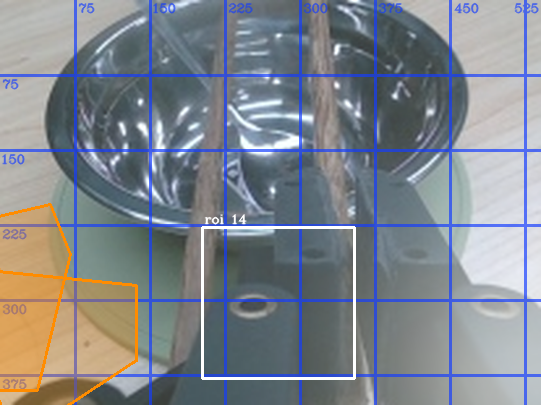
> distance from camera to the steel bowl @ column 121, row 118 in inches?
8.1 inches
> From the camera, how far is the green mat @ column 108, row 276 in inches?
7.7 inches
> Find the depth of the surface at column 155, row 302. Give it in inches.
7.4 inches
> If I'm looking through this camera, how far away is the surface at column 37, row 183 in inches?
9.2 inches
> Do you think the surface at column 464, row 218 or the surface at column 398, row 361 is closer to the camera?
the surface at column 398, row 361
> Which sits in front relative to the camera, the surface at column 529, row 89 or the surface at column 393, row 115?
the surface at column 393, row 115
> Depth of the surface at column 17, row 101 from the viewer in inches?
10.8 inches
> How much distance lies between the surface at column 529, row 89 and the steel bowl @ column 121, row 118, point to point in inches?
7.2 inches
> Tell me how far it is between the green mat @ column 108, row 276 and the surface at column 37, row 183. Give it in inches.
2.5 inches
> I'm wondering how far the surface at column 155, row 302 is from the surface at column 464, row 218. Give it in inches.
4.4 inches
